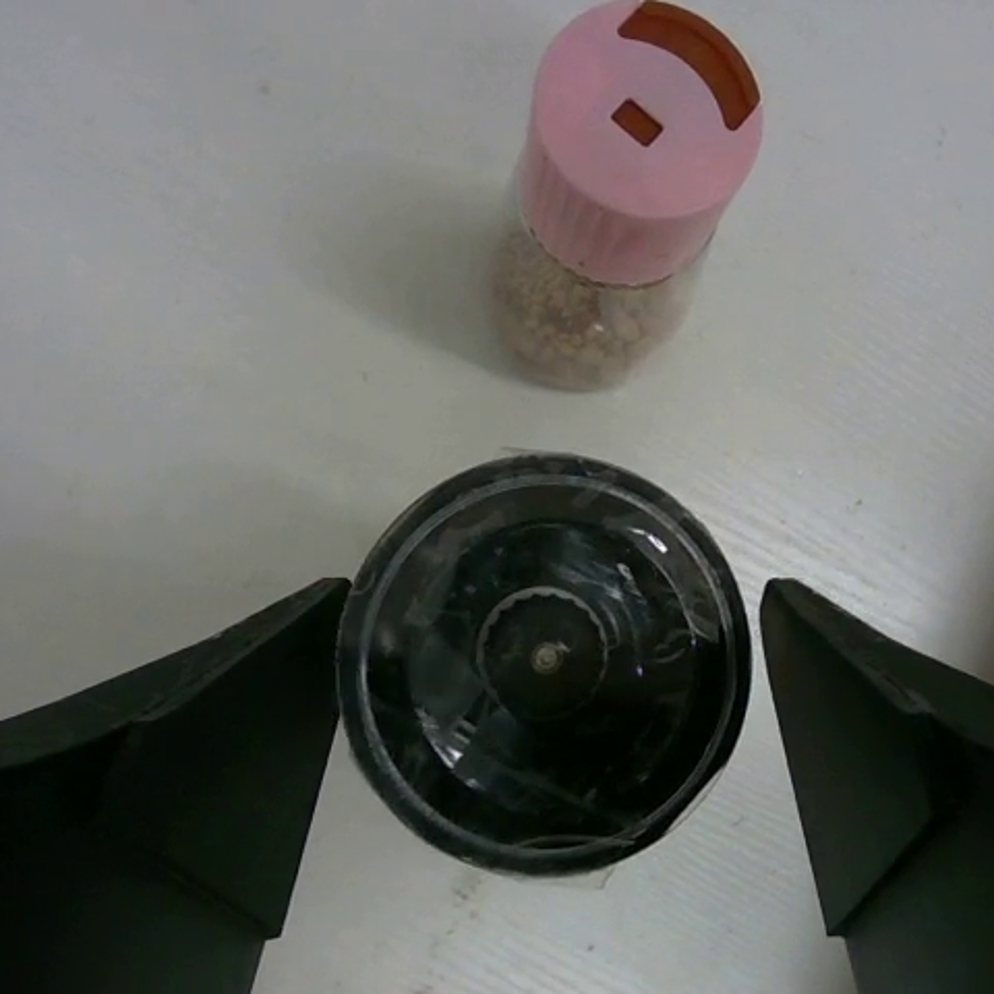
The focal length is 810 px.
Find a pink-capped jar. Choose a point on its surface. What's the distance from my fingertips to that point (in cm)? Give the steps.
Where the fingertips would meet: pixel (555, 598), depth ≈ 14.9 cm
Pink-capped jar: pixel (645, 133), depth ≈ 15.6 cm
Ahead = object depth - fingertip depth = 15.6 - 14.9 = 0.7 cm
Right of the fingertips ≈ 1.7 cm
Down from the fingertips ≈ -8.9 cm
Straight-line distance = sqrt(ahead^2 + right^2 + down^2) = sqrt(0.7^2 + 1.7^2 + (-8.9)^2) = 9.1 cm
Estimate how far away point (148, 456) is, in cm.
23.9
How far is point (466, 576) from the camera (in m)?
0.118
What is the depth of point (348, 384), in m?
0.250
